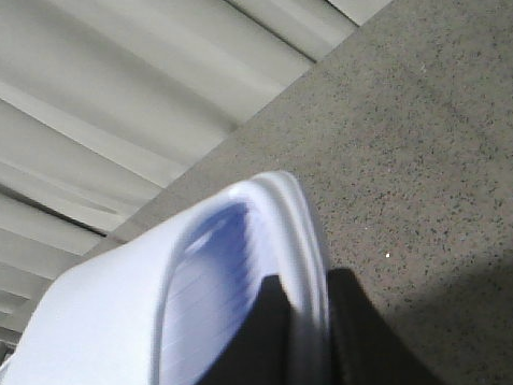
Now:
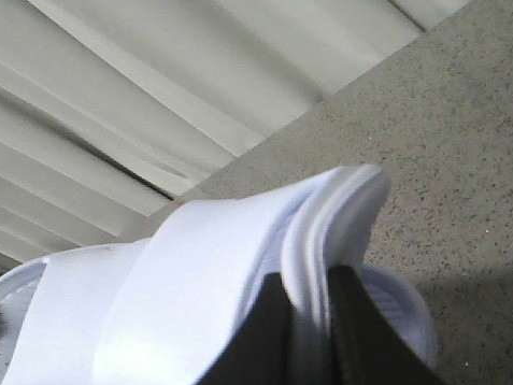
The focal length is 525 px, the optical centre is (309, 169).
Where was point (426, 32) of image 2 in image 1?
[316, 64]
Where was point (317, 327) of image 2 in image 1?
on the gripper
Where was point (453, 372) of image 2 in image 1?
hidden
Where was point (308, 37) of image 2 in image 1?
[215, 74]
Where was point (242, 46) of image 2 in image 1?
[156, 87]
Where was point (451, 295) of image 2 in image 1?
hidden
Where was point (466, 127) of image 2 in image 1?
[349, 144]
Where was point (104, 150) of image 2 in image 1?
[31, 195]
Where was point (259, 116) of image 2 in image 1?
[180, 149]
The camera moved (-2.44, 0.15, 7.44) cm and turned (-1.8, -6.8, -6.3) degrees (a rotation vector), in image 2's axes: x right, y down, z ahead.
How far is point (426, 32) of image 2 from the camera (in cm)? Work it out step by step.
Same point in image 1: (316, 64)
Lens distortion: small
With the camera's turn undone = (316, 64) rotated by (1.8, 6.8, 6.3) degrees = (392, 50)
Parallax in x = 392 − 426 = -34 px
Pixels from centre = 392 − 309 = 83 px
Depth = (focal length × move right − pixels from centre × move ahead) / parallax = (525 × (-2.44) − 83 × 7.44) / (-34) = (-1281 − 617.52) / (-34) = -1898.52 / (-34) = 55.8 cm
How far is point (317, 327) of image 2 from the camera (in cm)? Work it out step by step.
Same point in image 1: it moves with the camera, so can't triangulate
Depth ≈ 9.2 cm
